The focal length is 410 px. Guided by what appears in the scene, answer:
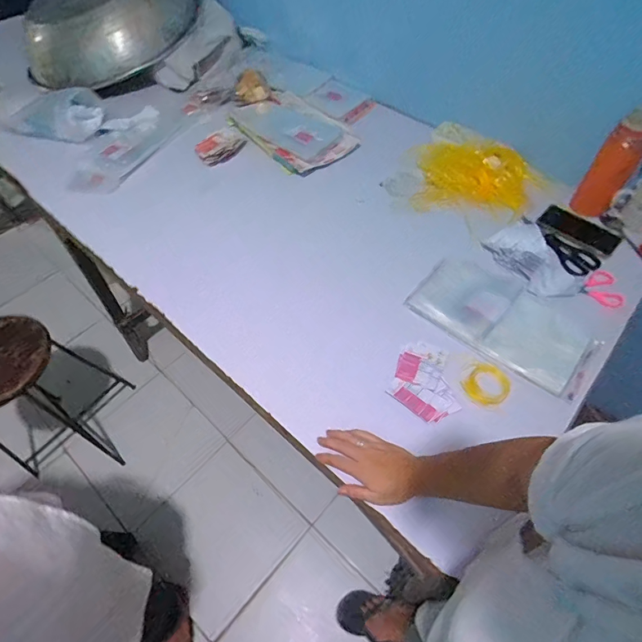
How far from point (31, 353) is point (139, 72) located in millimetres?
900

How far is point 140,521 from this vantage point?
136.3cm

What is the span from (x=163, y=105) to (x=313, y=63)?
483 mm

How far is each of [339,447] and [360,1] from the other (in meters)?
1.178

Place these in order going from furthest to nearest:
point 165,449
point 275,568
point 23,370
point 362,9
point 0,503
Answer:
point 165,449 → point 275,568 → point 362,9 → point 23,370 → point 0,503

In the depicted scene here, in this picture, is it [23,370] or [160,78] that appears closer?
[23,370]

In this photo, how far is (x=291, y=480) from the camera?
1353mm

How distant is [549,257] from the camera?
2.800ft

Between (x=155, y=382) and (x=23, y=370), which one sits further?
(x=155, y=382)

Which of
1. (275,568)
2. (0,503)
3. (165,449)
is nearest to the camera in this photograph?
(0,503)

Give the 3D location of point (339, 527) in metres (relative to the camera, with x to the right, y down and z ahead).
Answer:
(0.057, 0.645, 1.269)

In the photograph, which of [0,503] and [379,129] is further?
[379,129]

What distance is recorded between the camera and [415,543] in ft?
1.899

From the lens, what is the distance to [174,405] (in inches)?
60.78

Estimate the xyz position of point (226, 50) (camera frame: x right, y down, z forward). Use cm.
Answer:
(-29.9, -85.0, 128.2)

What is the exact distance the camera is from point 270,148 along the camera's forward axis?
1.122 metres

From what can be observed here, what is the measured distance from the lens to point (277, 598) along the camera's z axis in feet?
3.998

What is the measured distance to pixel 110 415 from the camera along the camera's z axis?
1.527 meters

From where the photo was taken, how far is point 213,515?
130.7 cm

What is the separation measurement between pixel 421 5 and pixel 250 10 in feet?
1.900

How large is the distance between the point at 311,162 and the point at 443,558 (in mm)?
902

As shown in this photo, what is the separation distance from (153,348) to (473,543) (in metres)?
1.413

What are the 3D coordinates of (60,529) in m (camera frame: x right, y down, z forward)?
(-0.399, 0.319, 0.624)
